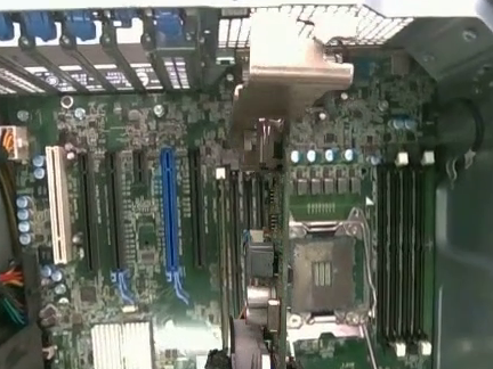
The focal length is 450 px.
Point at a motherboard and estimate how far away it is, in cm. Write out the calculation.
Pixel: (142, 210)
Opposite edges: (24, 252), (427, 231)
Size in the image = √((427 − 24)² + (252 − 231)²) = 404 px
Actual size ≈ 31.2 cm
Distance from the camera = focal length × actual size / size in the image = 450 × 31.2 / 404 = 34.8 cm
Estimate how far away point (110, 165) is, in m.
0.33
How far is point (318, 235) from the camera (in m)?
0.35
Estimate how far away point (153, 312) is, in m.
0.35
